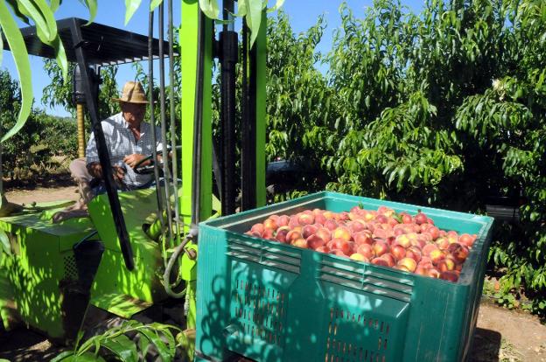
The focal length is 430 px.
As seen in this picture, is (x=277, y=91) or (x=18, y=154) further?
(x=18, y=154)

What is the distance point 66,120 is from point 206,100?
17771mm

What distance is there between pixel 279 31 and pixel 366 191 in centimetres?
229

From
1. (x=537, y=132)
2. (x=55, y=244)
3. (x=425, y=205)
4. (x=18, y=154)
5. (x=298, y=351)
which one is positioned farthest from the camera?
(x=18, y=154)

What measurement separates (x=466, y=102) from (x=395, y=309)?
292cm

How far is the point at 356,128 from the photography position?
4250mm

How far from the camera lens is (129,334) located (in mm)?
2238

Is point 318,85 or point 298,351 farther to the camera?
point 318,85

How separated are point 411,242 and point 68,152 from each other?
47.9 feet

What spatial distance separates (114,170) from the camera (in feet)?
10.5

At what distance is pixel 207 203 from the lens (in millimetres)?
2268

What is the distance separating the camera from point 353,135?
386 centimetres

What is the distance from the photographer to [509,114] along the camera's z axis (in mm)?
3463

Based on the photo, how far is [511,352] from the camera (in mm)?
3438

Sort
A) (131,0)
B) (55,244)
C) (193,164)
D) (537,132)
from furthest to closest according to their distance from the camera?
(537,132)
(55,244)
(193,164)
(131,0)

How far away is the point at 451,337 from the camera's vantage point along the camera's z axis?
1.25 meters

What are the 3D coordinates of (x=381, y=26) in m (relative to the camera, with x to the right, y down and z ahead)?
(1.02, -1.45, 4.00)

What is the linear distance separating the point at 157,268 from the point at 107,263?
37cm

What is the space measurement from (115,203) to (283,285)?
1.26 metres

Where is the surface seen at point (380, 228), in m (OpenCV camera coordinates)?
(0.56, 0.25, 2.23)

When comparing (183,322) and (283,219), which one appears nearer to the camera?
(283,219)

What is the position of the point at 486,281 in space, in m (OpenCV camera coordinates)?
(2.24, 1.06, 4.48)

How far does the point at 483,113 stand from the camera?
3.53 m
